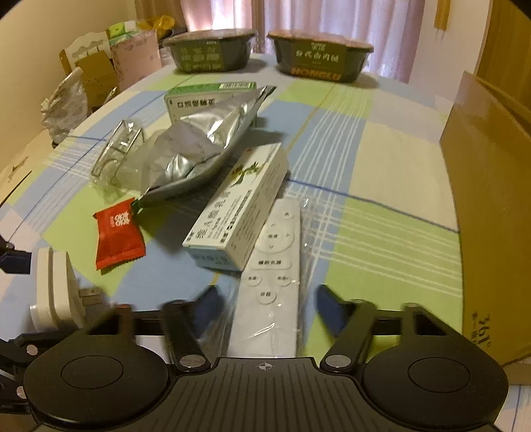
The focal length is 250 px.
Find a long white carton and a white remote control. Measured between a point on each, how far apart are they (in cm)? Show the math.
Long white carton: pixel (238, 213), depth ≈ 17.2 cm
White remote control: pixel (272, 271), depth ≈ 16.3 cm
Gap across the image ≈ 4.6 cm
Depth gap = 17.2 - 16.3 = 0.9 cm
Total distance = √(gap across the image² + depth gap²) = √(4.6² + 0.9²) = 4.7 cm
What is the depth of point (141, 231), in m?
0.20
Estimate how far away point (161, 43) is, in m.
1.02
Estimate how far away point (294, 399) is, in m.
0.04
